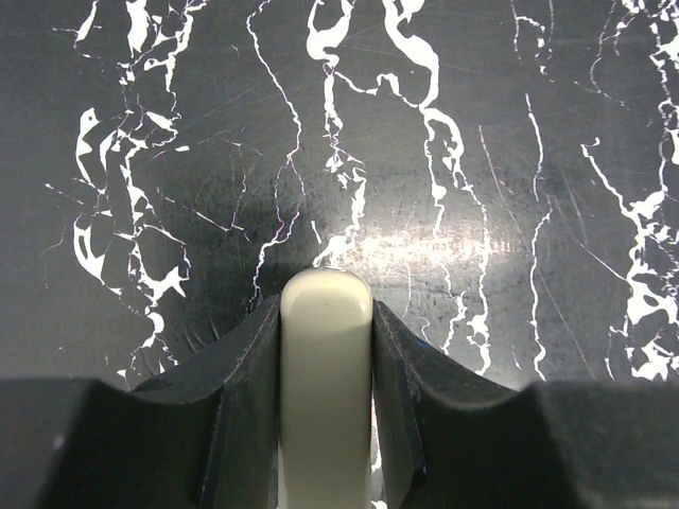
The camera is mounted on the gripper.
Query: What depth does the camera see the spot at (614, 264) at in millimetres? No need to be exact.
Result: 213
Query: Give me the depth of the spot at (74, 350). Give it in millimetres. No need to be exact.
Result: 193
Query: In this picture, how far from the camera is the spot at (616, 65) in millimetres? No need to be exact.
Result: 212
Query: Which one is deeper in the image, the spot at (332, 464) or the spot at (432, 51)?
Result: spot at (432, 51)
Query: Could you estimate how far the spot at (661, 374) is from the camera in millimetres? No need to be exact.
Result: 215
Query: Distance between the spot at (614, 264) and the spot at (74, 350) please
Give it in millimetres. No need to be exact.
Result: 271
